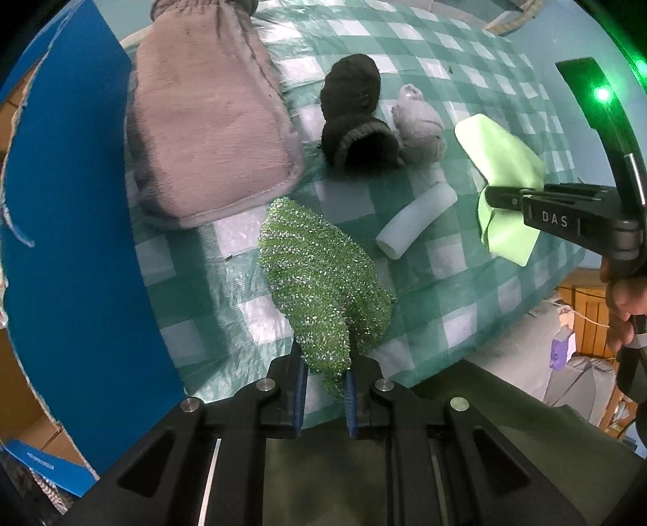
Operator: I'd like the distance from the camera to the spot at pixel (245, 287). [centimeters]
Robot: 15.0
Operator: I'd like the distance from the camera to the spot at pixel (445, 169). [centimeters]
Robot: 17.0
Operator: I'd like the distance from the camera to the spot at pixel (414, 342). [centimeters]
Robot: 17.3
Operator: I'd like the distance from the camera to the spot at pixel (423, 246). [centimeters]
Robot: 16.9
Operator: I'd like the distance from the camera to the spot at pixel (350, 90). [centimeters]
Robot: 12.5
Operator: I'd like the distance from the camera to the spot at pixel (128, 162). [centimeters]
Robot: 12.7
